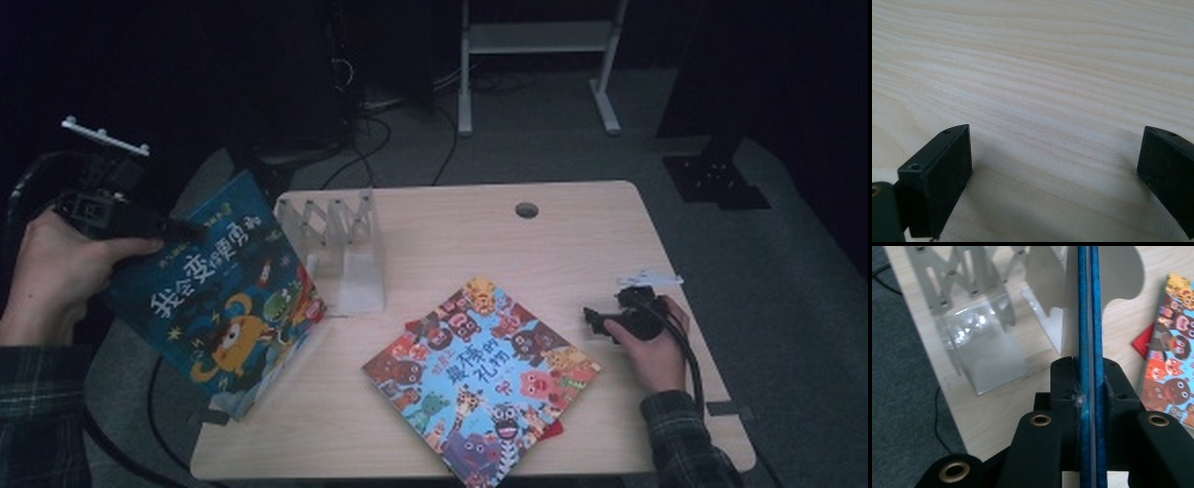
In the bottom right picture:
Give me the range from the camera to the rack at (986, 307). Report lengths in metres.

about 0.425 m

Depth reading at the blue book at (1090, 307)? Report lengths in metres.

about 0.093 m

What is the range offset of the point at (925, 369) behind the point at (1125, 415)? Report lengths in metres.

about 0.982 m

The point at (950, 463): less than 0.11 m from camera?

yes

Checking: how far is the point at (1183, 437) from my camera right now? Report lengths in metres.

about 0.061 m

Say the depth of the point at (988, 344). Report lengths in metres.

about 0.410 m

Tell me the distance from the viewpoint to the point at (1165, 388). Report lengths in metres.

about 0.383 m

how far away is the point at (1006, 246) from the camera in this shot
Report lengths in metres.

about 0.463 m

